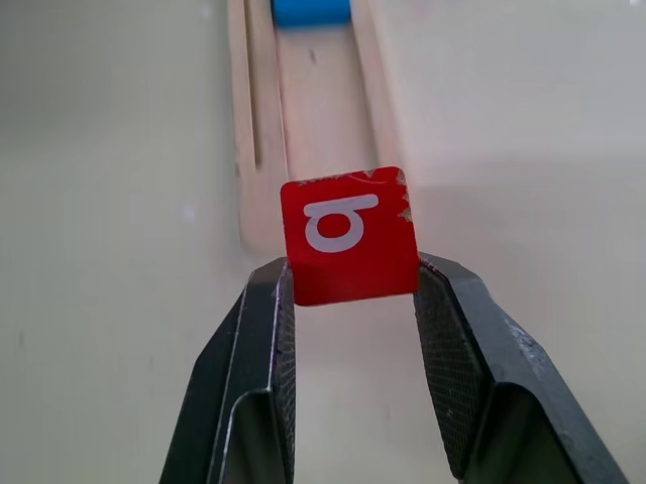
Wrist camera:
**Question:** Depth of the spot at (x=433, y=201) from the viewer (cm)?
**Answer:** Approximately 14.8 centimeters

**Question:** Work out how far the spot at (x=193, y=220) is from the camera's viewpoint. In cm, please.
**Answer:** Approximately 14.9 centimeters

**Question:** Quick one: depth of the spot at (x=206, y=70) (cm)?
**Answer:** Approximately 17.1 centimeters

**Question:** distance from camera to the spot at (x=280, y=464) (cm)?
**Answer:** Approximately 6.6 centimeters

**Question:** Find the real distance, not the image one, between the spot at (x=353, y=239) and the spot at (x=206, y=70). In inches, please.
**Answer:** Approximately 4.7 inches

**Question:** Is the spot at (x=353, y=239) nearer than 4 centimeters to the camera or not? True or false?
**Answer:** False

